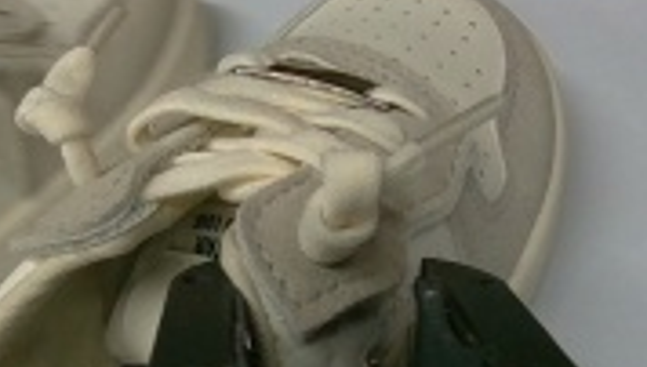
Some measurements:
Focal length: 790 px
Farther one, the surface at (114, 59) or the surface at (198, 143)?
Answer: Looks like the surface at (114, 59).
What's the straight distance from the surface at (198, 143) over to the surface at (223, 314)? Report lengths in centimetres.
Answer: Best guess: 3.9 cm.
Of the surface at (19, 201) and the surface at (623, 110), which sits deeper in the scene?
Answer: the surface at (623, 110)
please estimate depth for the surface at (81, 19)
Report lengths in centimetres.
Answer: Around 17.9 cm.
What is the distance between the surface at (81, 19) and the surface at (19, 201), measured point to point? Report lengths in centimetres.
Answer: Around 4.7 cm, point to point.
